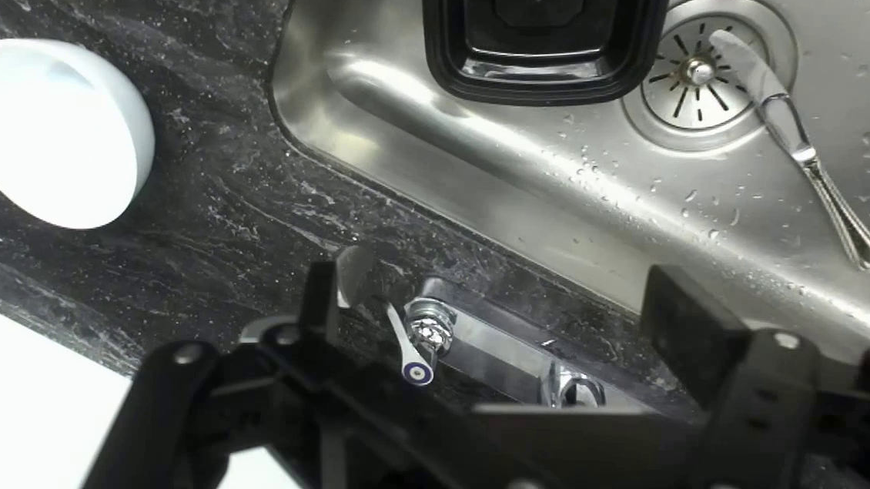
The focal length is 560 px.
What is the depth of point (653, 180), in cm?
45.4
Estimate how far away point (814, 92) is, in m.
0.403
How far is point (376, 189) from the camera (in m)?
0.349
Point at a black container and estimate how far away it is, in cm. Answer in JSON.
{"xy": [546, 2], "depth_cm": 40.4}
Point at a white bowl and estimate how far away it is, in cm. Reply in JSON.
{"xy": [56, 128], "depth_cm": 31.9}
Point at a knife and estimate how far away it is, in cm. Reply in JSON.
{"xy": [764, 87], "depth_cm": 40.8}
